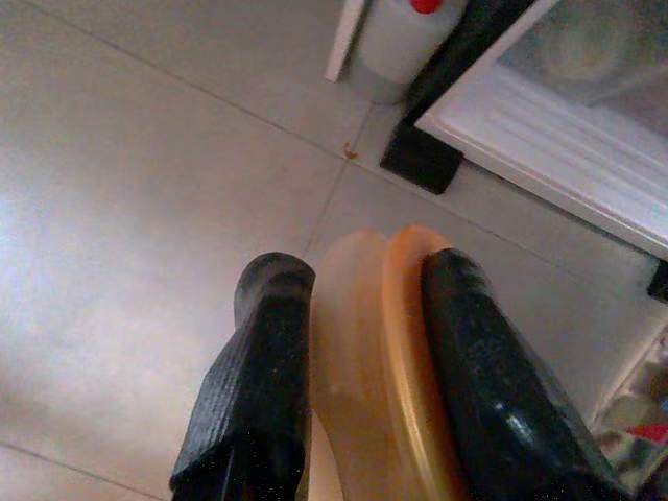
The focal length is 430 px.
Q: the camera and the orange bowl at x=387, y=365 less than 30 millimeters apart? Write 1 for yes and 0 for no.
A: 0
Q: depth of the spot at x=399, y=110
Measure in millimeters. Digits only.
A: 648
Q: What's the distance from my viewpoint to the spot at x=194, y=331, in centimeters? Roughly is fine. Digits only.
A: 63
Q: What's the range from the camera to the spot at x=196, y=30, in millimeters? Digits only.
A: 620
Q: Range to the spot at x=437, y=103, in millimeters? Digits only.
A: 558
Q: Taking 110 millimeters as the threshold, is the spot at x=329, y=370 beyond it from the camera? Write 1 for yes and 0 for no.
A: 0
